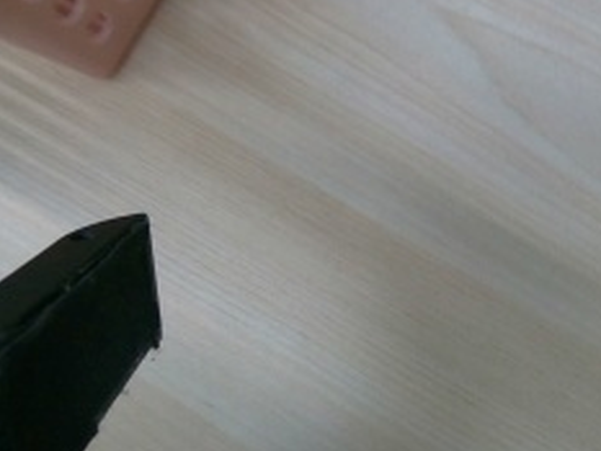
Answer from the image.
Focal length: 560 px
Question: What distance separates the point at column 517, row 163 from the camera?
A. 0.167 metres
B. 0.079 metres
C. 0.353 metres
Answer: A

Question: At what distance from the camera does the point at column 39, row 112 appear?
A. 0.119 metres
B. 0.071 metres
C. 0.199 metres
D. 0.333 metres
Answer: C

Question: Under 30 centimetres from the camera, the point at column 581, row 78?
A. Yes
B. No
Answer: A

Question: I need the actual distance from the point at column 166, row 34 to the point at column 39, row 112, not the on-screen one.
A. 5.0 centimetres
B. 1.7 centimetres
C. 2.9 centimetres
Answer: A

